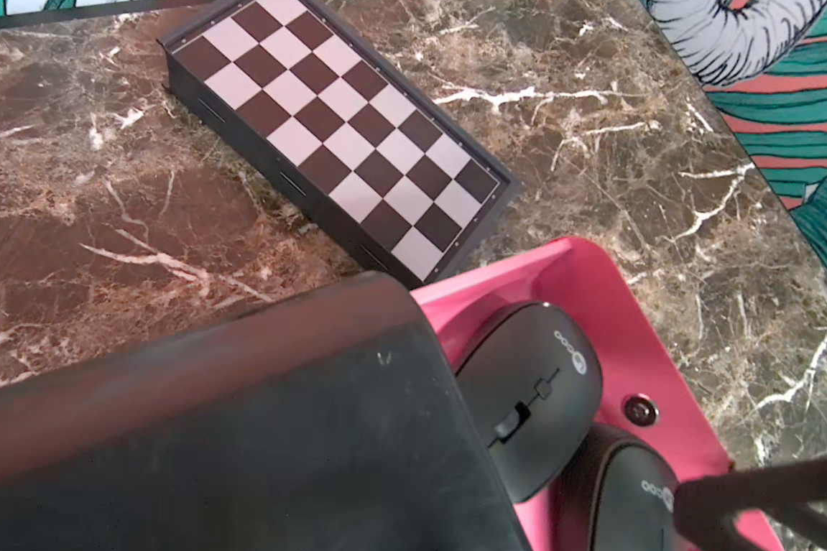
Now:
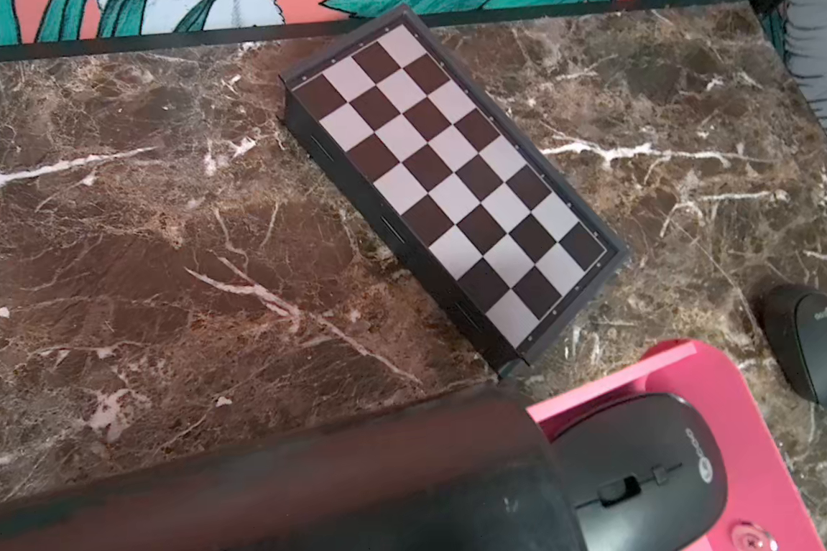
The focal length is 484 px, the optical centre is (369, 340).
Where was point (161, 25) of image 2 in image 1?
[27, 3]
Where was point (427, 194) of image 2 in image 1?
[322, 144]
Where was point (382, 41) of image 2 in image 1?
[261, 1]
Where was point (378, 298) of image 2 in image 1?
[287, 253]
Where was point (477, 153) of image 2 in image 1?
[367, 102]
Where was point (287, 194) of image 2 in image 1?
[182, 161]
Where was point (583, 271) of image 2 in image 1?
[479, 204]
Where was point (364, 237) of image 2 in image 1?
[267, 196]
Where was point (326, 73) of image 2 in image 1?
[206, 35]
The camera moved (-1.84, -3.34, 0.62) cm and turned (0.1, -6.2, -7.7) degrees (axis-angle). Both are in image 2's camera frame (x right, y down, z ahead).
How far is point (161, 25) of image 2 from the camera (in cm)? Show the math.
Match in image 1: (27, 3)
Lens distortion: small, but non-square pixels can throw off triangulation
Depth by eye: about 38.2 cm
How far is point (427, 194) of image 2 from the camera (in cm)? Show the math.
Match in image 1: (322, 144)
Lens distortion: small, but non-square pixels can throw off triangulation
Depth by eye: about 32.7 cm
